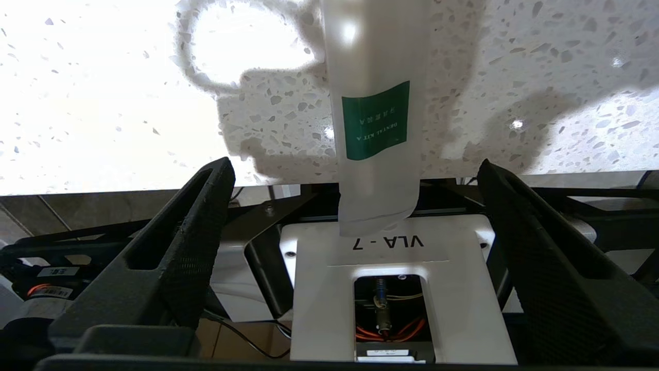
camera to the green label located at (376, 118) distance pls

Maybe 12cm.

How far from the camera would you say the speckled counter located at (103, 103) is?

Approximately 13cm.

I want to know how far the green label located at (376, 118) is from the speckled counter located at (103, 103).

The distance is about 11cm.

